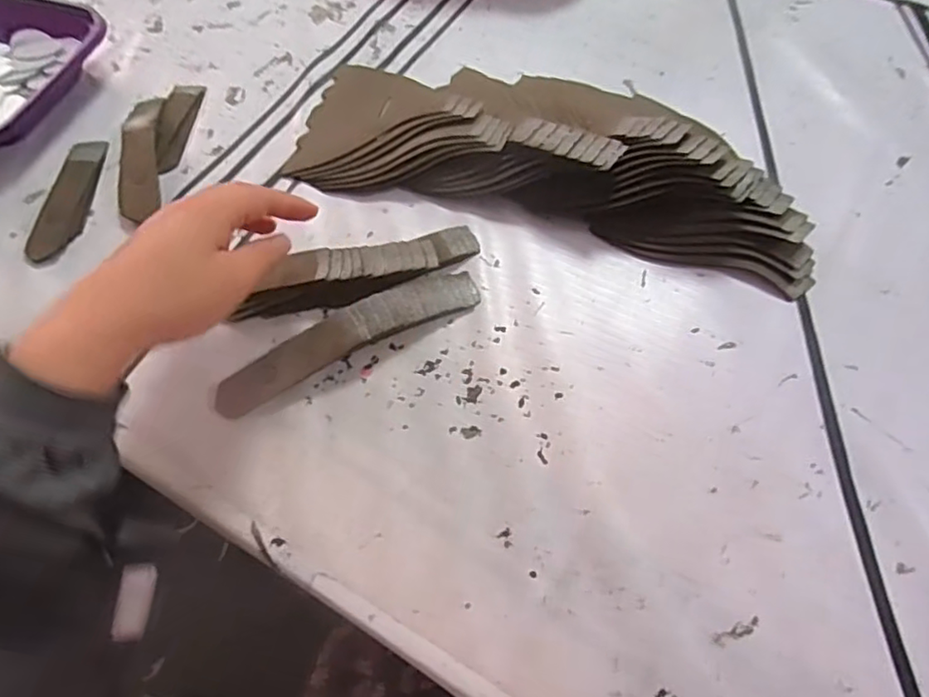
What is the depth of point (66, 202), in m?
0.49
